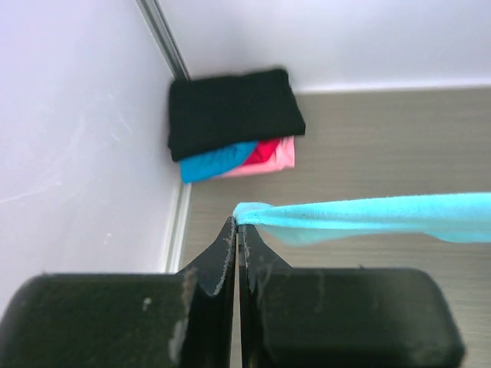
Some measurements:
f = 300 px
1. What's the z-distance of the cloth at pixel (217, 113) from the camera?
63.3 cm
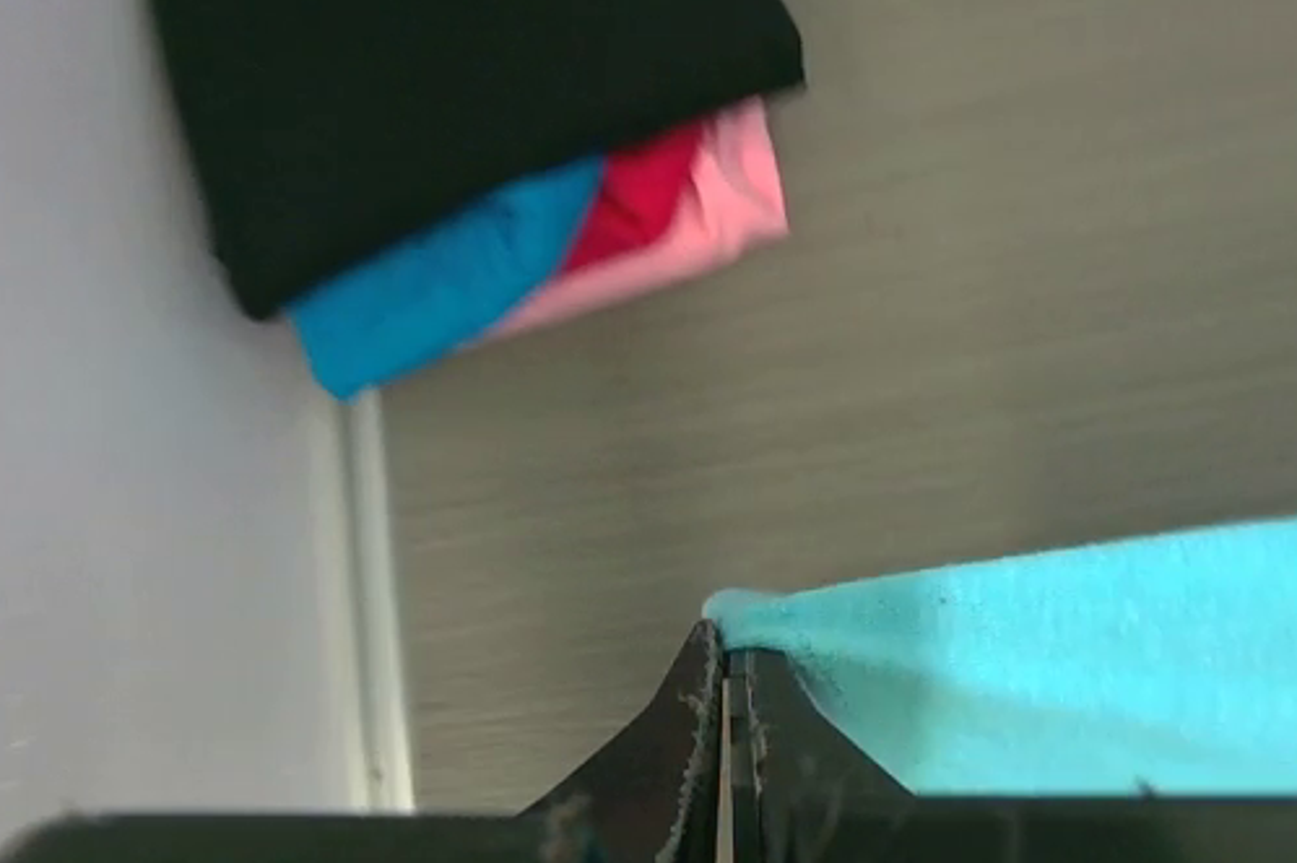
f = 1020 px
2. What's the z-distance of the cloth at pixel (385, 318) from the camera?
49.1 cm
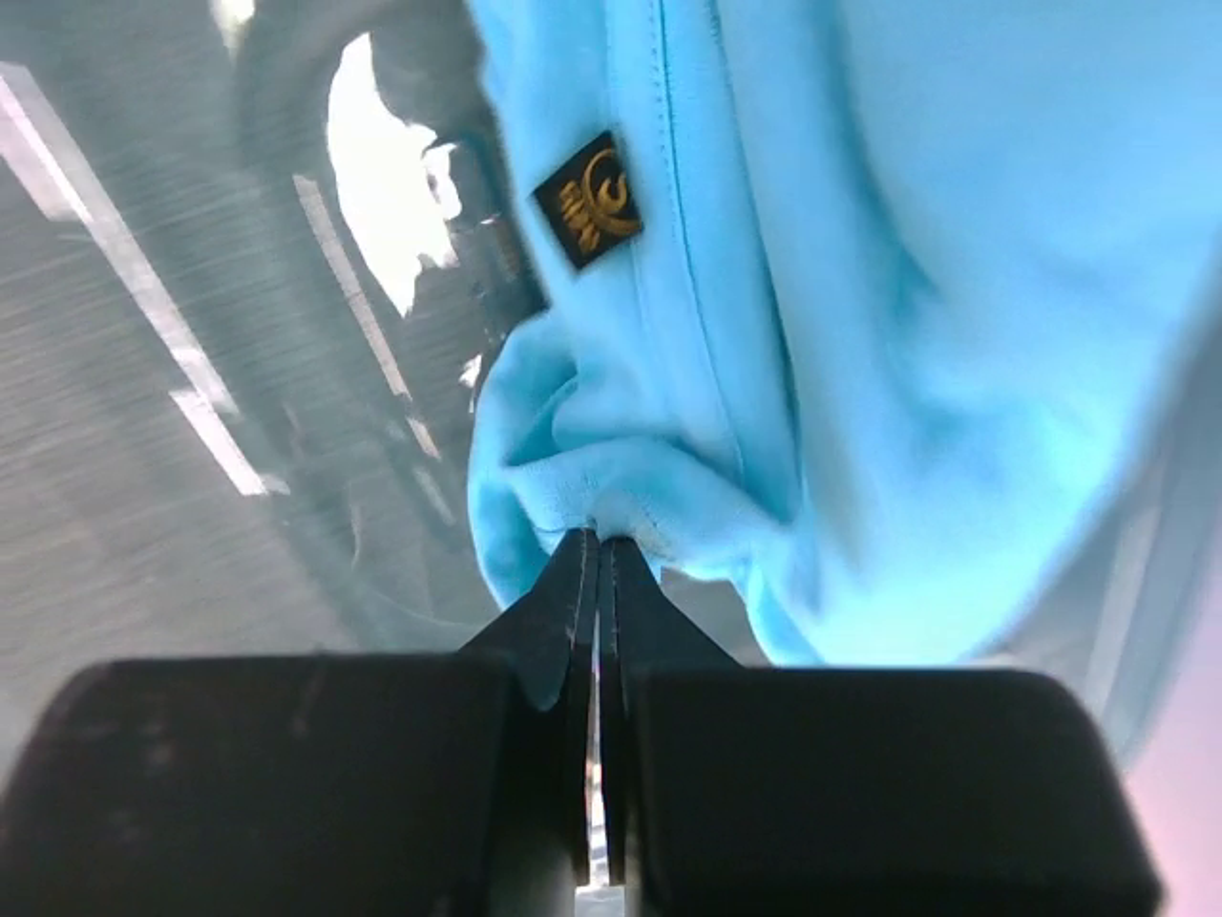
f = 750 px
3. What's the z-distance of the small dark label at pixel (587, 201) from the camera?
13.6 cm
